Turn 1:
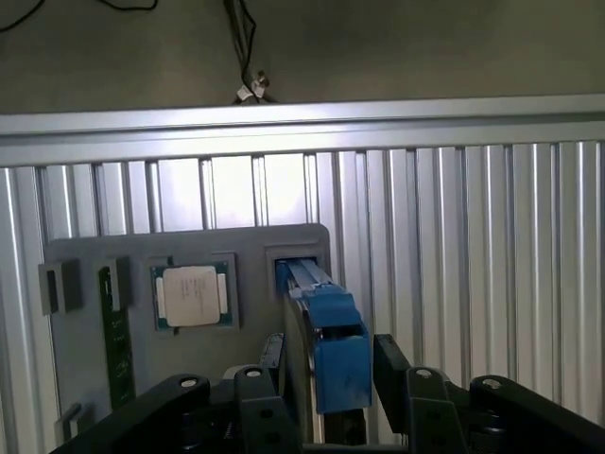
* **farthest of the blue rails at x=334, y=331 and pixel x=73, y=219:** pixel x=73, y=219
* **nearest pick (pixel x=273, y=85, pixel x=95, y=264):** pixel x=95, y=264
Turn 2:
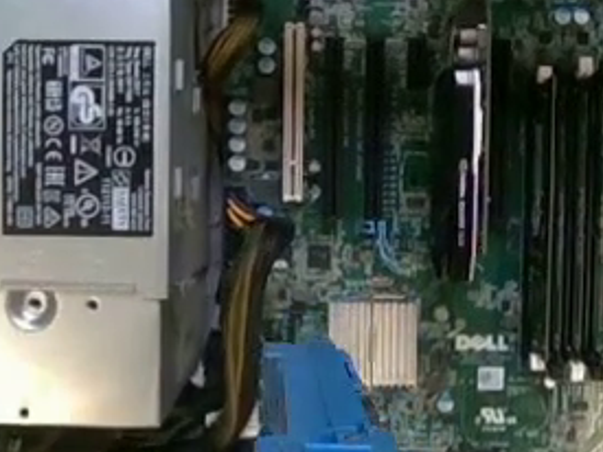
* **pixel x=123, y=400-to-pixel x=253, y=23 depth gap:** 82mm
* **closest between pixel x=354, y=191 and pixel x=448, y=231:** pixel x=448, y=231
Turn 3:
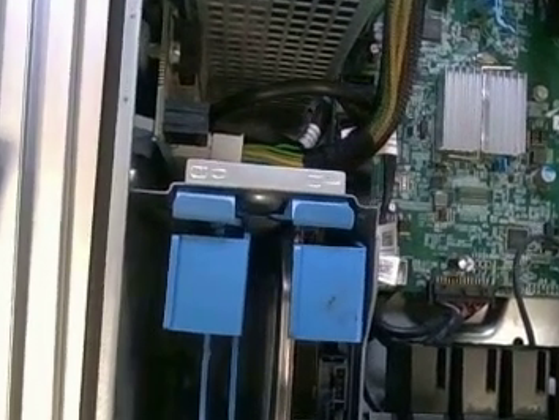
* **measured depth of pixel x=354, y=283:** 173mm
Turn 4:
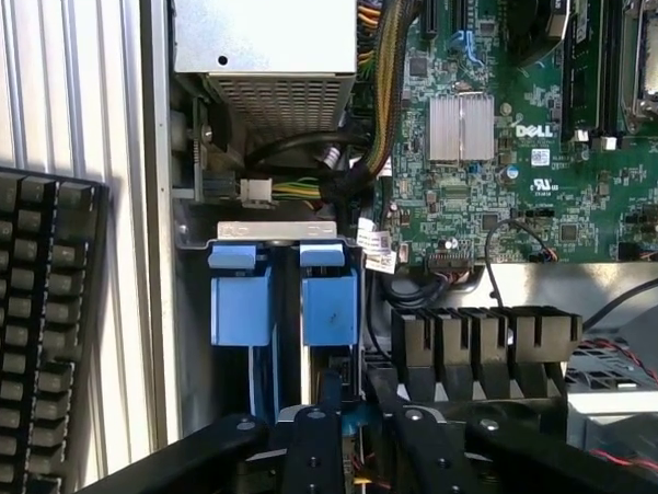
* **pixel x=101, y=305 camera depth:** 319mm
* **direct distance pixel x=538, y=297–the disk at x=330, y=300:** 225mm
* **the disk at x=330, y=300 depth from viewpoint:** 165mm
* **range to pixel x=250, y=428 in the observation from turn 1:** 80mm
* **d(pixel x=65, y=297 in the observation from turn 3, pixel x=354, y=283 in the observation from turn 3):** 200mm
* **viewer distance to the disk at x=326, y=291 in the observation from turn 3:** 172mm
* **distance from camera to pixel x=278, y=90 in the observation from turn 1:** 1073mm
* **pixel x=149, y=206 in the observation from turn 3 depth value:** 172mm
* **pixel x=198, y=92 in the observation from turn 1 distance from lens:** 1066mm
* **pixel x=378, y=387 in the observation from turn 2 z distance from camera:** 437mm
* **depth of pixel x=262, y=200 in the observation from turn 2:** 431mm
